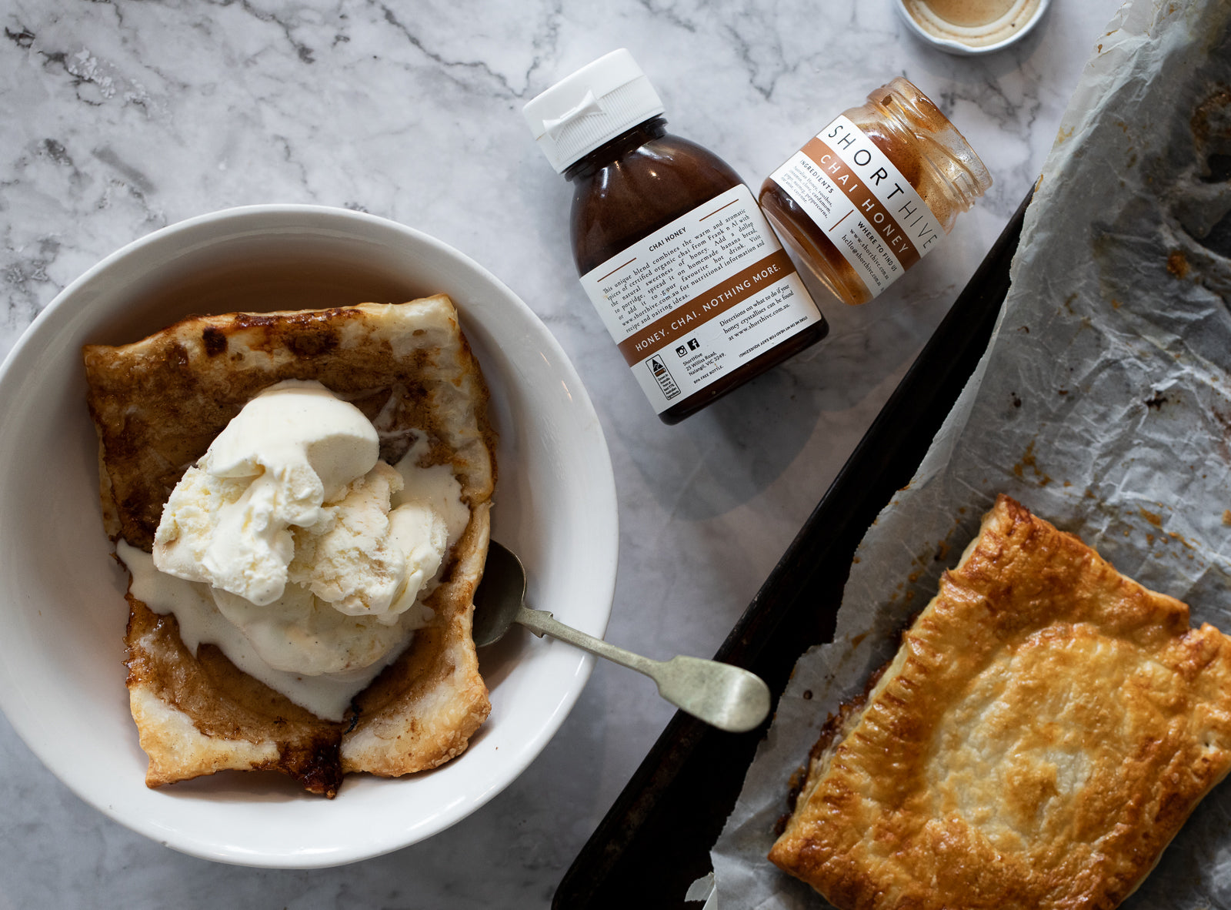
The true width of the scoop of vanilla ice cream near column 311, row 531 is 0.08 m.
To fit around the golden brown pastry near column 180, row 429, the fingers should spread 0.11 m.
A gripper closing on the amber glass honey bottle needs an opening of about 0.06 m.
End to end, the white plastic bottle cap spans about 0.04 m.
Tip to tip, the amber glass honey bottle measures about 0.11 m.
